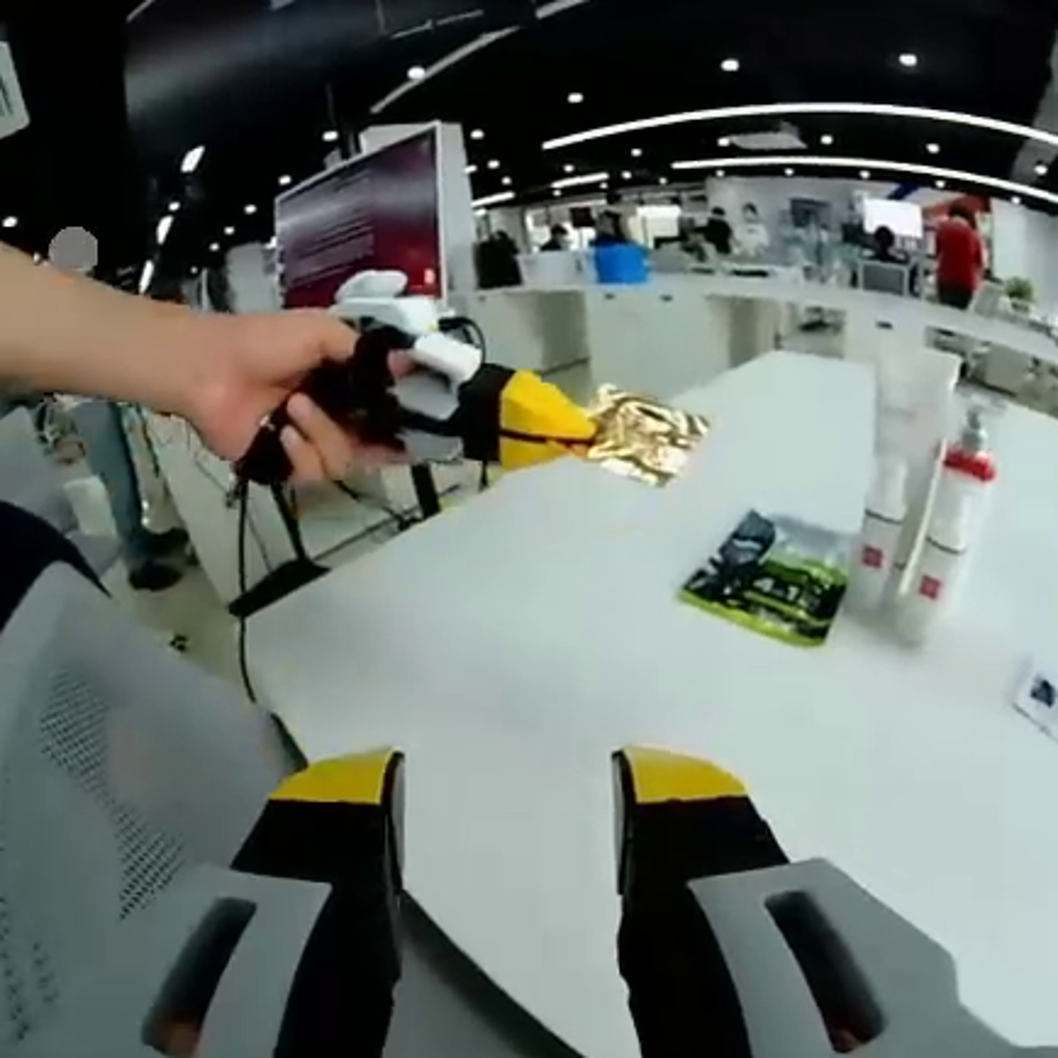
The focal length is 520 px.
To fit around the gold sachet, the fingers should spread 47 mm.
